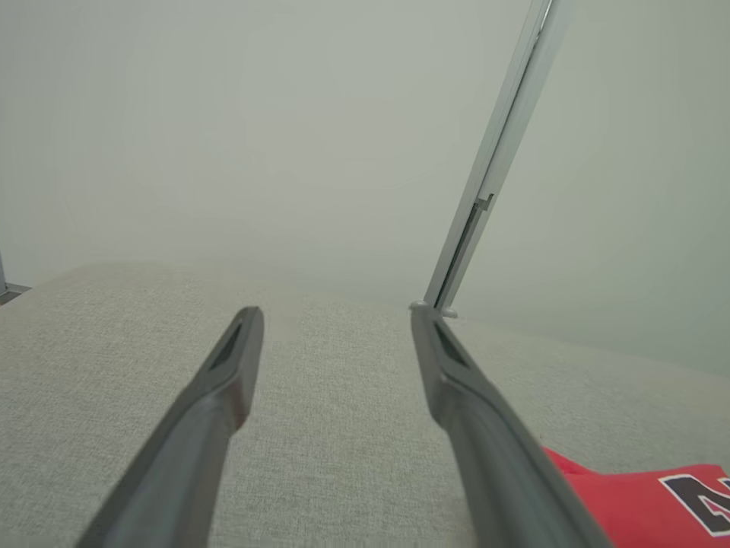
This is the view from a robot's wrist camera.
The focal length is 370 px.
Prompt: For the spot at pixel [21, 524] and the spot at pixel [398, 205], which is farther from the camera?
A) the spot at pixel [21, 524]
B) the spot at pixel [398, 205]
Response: B

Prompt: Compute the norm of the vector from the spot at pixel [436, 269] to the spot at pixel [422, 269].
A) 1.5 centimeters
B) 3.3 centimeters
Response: B

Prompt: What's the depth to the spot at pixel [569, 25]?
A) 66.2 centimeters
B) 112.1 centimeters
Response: A

